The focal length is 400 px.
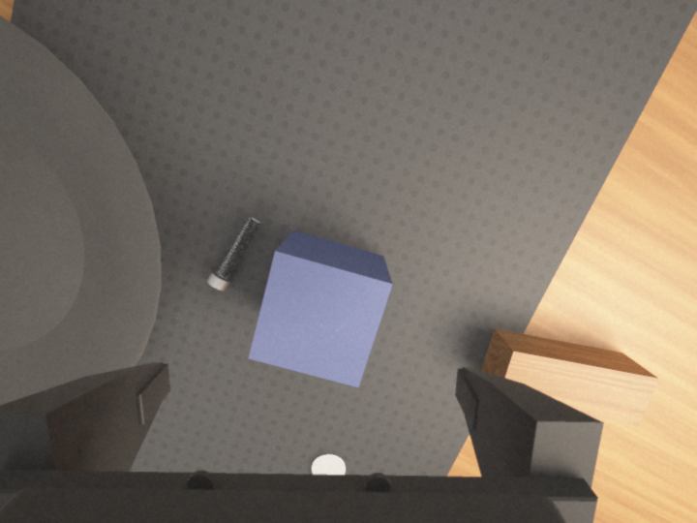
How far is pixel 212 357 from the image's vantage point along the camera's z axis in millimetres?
264

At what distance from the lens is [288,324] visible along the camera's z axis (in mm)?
196

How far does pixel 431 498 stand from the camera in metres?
0.071

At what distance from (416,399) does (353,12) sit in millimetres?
237

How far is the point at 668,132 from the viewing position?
227 millimetres

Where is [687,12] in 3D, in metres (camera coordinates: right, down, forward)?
(0.179, -0.132, 0.211)

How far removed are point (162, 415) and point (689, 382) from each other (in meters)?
0.356

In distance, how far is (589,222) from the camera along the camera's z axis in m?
0.240

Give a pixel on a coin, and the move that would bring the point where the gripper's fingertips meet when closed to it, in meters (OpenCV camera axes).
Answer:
(328,465), offset (-0.002, 0.104, 0.148)

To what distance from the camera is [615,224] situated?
0.789 ft

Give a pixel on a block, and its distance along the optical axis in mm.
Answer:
[321, 308], 193 mm

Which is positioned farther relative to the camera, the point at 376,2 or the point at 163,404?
the point at 163,404

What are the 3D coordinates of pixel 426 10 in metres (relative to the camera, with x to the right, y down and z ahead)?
(0.041, -0.134, 0.213)

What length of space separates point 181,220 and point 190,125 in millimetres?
56

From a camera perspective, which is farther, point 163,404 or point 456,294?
point 163,404

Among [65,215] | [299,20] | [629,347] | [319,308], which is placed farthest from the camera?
[629,347]

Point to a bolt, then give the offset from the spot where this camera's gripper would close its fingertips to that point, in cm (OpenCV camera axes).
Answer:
(231, 259), offset (-5.7, -4.1, 10.3)

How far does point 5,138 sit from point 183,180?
101 mm

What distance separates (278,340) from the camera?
0.198 m

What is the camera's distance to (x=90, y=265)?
244 mm
